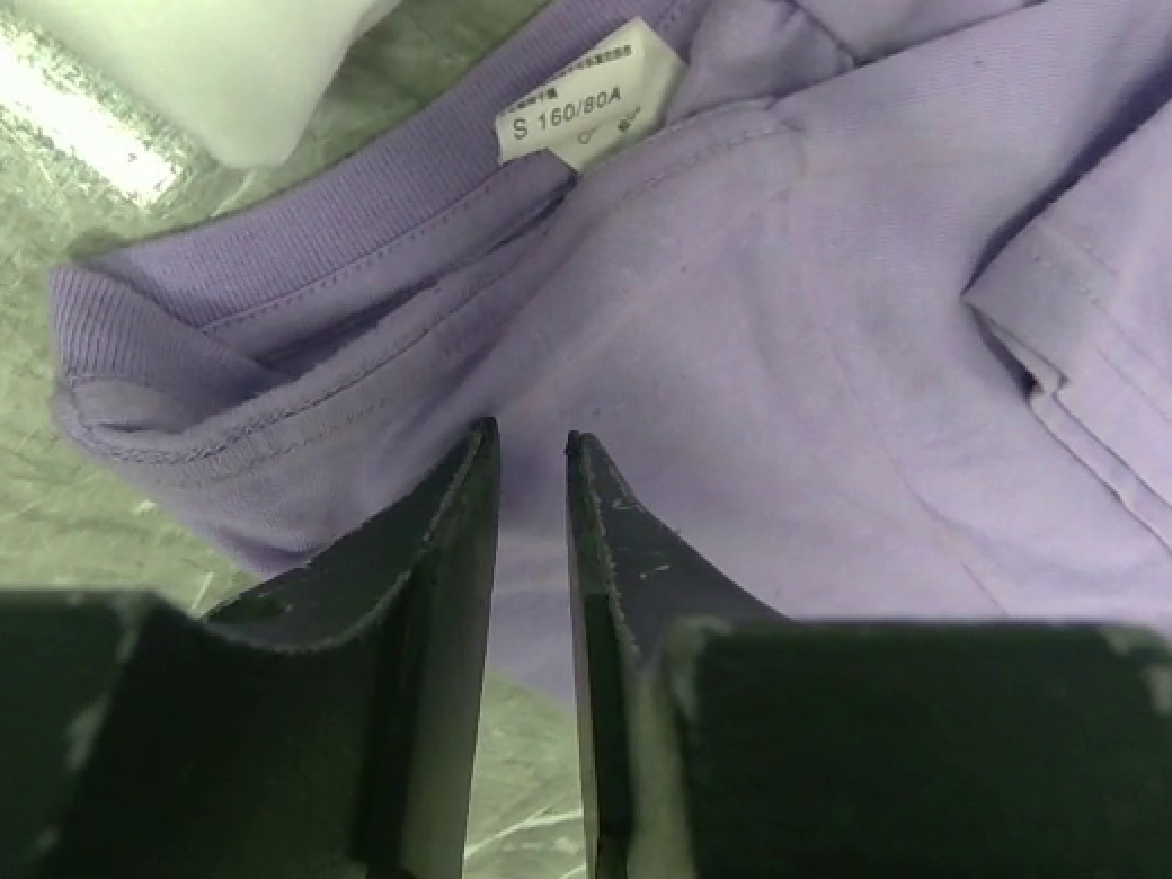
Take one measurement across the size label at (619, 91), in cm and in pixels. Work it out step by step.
True size ≈ 2.8 cm
Endpoints: (533, 153), (675, 52)
Apparent size = √((675 − 533)² + (153 − 52)²) = 174 px
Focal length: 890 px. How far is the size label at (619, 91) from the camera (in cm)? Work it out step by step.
Depth = focal length × true size ÷ apparent size = 890 × 2.8 ÷ 174 = 14.3 cm
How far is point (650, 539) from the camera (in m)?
0.10
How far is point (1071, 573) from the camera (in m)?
0.21
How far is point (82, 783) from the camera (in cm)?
3.1
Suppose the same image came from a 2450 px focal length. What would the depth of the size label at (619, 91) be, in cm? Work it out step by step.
Depth = focal length × true size ÷ apparent size = 2450 × 2.8 ÷ 174 = 39.4 cm
